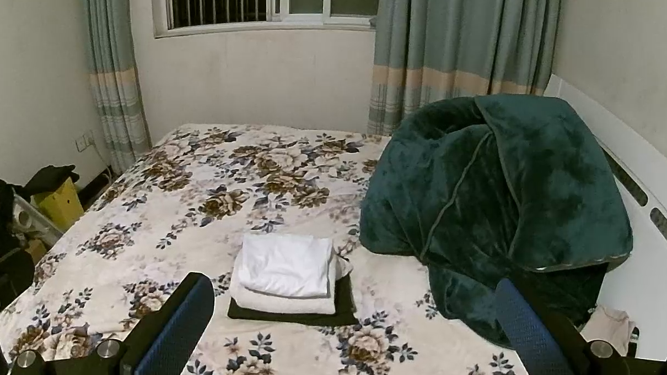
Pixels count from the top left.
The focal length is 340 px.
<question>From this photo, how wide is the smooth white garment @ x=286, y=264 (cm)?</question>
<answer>Roughly 26.8 centimetres.</answer>
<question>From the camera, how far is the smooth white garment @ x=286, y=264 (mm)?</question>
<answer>Around 943 millimetres.</answer>
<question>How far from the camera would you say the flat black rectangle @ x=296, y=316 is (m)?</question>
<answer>Somewhere near 0.953 metres.</answer>
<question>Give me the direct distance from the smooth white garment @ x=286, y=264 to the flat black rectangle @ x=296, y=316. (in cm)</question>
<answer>Approximately 16.8 centimetres.</answer>
